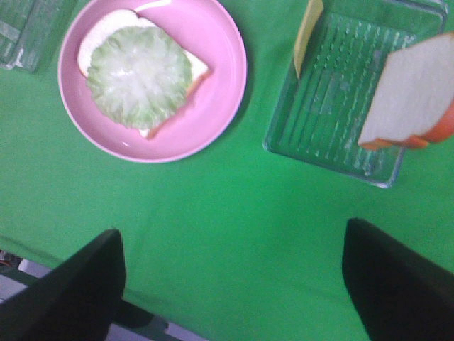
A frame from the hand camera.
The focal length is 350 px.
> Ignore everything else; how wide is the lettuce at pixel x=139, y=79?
11.3 centimeters
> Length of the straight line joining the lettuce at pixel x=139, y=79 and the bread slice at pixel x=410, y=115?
27.2 centimeters
